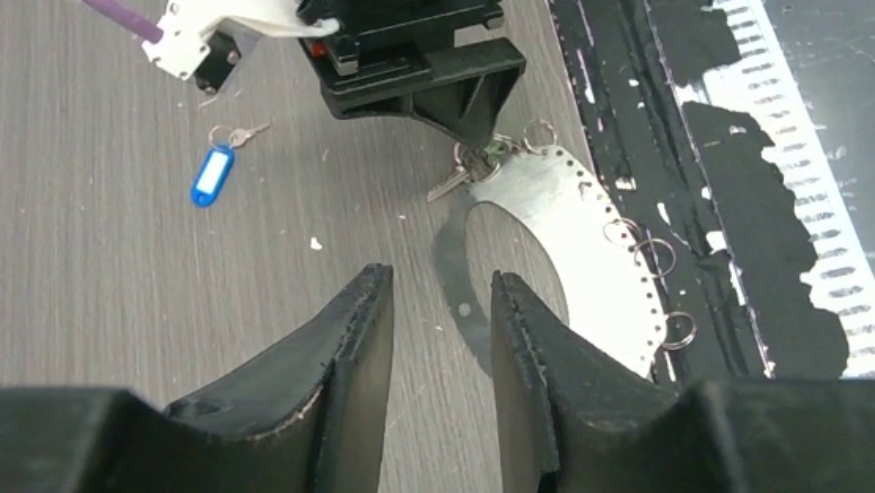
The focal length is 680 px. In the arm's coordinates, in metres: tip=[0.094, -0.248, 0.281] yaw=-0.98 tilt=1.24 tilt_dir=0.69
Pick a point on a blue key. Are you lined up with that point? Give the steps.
Blue key: at (210, 175)
Spot straight below the gripper: (572, 385)
Error right in the image ≈ -0.251 m
Error up in the image ≈ 0.154 m
Image right, in the arm's axes = (cos(yaw), sin(yaw)) = (cos(-0.98), sin(-0.98)) = (0.557, -0.830)
Image up, in the arm's axes = (-sin(yaw), cos(yaw)) = (0.830, 0.557)
Move = error right × image right + error up × image up = -0.251 × (0.557, -0.830) + 0.154 × (0.830, 0.557) = (-0.012, 0.294) m
New position = tip + move = (0.094, -0.248) + (-0.012, 0.294) = (0.082, 0.046) m
Distance to move = √((-0.012)² + 0.294²) = 0.294 m
Lined up (within 0.02 m)? 0.294 ≥ 0.02, so no
